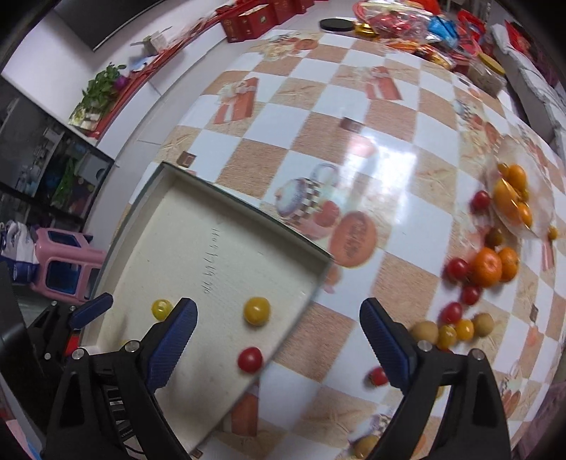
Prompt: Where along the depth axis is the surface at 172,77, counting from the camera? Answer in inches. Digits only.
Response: 42.9

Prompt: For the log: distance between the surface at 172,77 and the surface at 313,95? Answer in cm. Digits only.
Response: 152.8

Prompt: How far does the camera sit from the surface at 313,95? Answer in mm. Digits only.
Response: 237

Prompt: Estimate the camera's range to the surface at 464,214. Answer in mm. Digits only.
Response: 166

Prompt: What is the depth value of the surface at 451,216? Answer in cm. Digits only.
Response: 16.9

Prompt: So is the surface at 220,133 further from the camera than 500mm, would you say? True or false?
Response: False.

